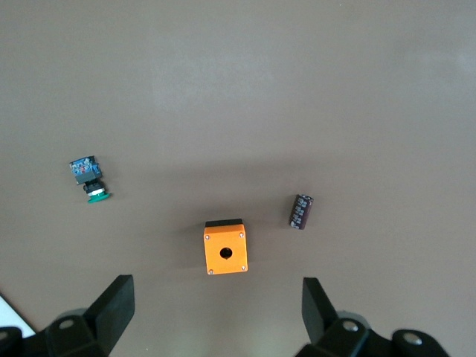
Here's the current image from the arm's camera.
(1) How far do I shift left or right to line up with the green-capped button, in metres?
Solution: 0.243 m to the left
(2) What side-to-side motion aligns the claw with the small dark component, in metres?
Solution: 0.128 m to the right
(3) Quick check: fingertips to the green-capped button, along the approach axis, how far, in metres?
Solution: About 0.332 m
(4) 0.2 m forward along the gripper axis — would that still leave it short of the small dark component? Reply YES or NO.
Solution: YES
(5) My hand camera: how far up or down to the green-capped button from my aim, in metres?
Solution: 0.023 m up
